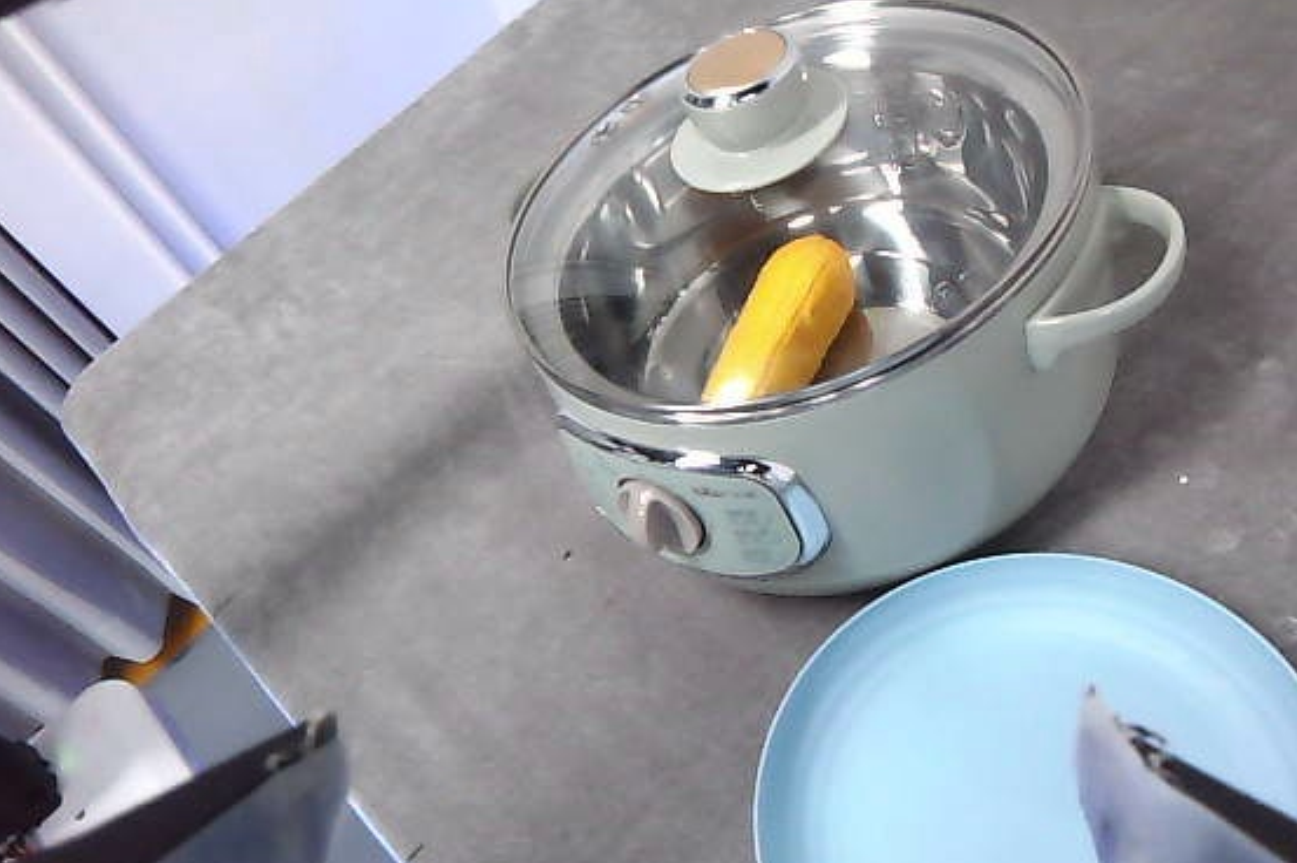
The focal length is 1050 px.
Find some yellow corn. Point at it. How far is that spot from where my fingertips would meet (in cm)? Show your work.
Where the fingertips would meet: at (719, 742), depth ≈ 13.4 cm
Yellow corn: at (782, 320), depth ≈ 46.5 cm
Ahead = object depth - fingertip depth = 46.5 - 13.4 = 33.1 cm
Right of the fingertips ≈ 2.7 cm
Down from the fingertips ≈ -12.2 cm
Total distance = √(ahead² + right² + down²) = √(33.1² + 2.7² + (-12.2)²) = 35.4 cm
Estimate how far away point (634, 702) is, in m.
0.476
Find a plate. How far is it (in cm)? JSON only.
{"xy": [1054, 824], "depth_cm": 38.2}
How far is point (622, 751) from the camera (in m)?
0.463
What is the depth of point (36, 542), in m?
1.484
